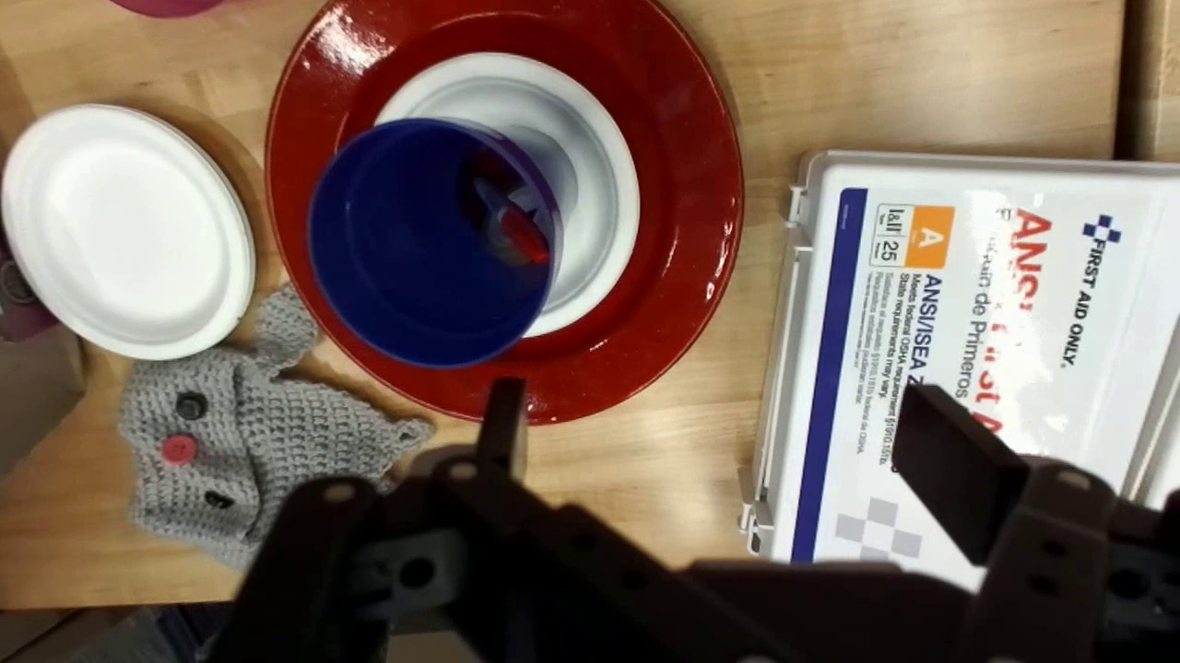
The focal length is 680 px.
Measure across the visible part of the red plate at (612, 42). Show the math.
Actual span: about 25.3 cm
Edges: (271, 211), (741, 211)
Span in the image = 741 - 271 = 470 px
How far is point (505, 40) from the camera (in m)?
0.337
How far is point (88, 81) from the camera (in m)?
0.385
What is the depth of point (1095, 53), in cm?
32.0
